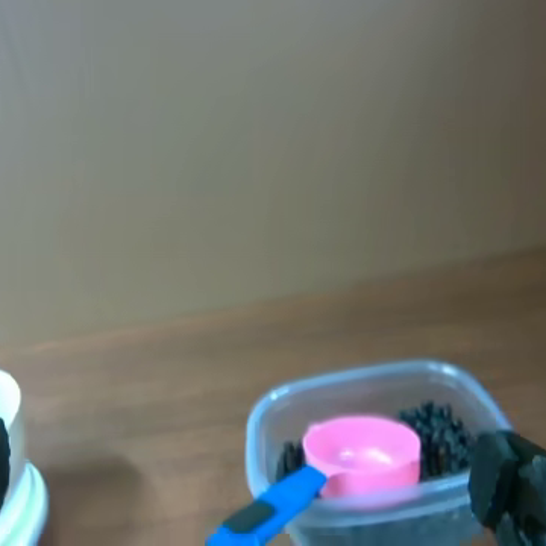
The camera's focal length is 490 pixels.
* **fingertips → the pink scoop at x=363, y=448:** 0.27 meters.
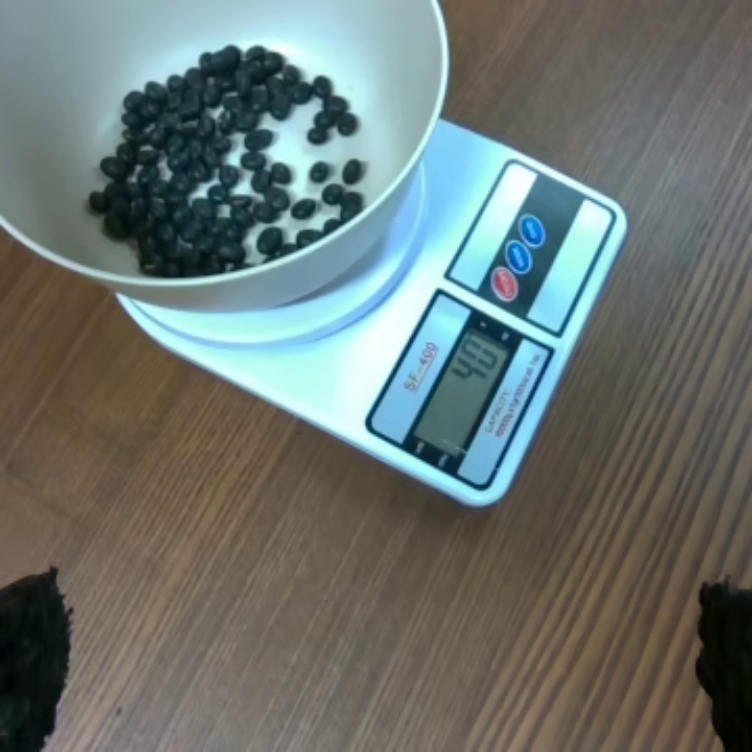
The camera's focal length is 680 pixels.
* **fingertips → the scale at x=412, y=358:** 0.19 meters.
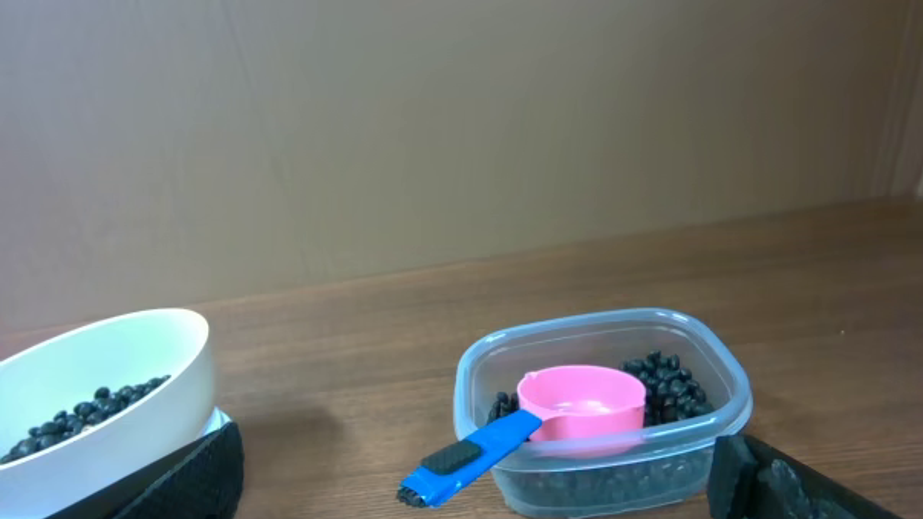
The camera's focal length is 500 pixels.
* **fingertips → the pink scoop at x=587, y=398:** 0.23 meters.
